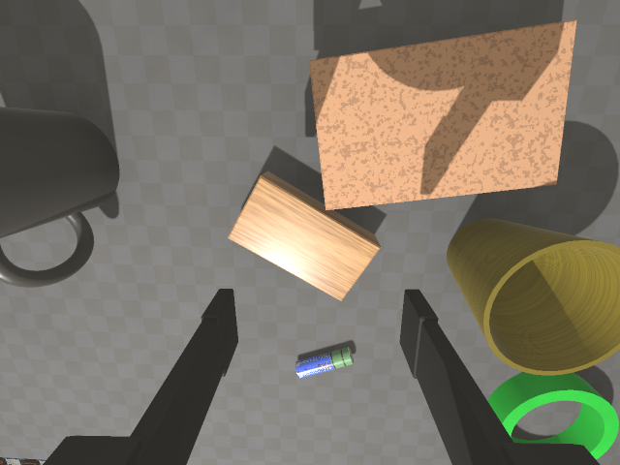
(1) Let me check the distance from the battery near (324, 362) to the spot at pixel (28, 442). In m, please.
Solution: 0.346
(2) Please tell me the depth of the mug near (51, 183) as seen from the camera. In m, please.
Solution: 0.173
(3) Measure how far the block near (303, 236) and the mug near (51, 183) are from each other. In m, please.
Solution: 0.151
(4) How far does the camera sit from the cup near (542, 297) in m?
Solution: 0.206
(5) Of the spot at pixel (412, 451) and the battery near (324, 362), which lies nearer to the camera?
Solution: battery near (324, 362)
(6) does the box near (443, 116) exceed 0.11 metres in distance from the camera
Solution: Yes
